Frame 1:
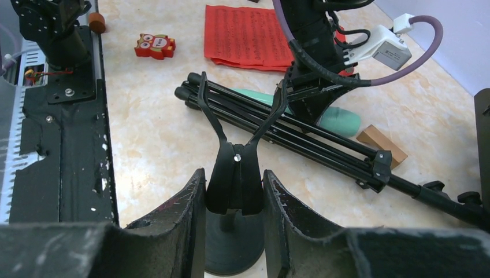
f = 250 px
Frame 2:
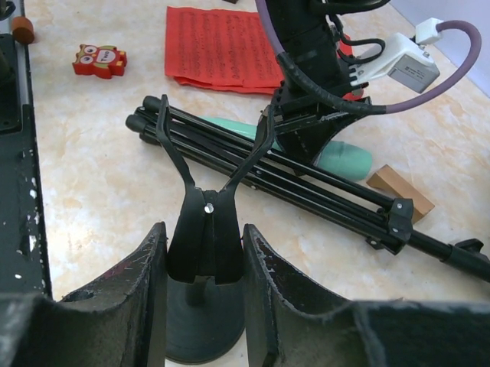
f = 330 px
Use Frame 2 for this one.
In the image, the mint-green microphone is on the right.
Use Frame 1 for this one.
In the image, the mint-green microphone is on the right.
